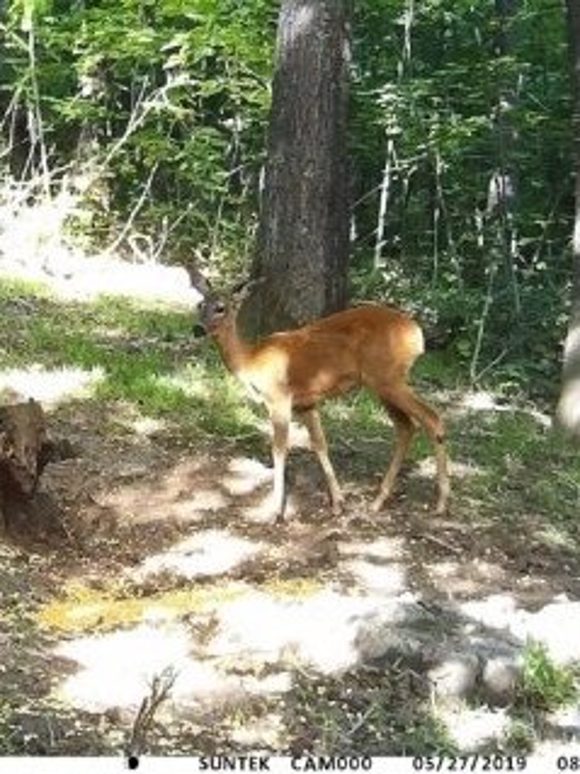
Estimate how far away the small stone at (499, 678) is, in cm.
408.6
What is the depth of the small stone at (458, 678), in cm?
409.8
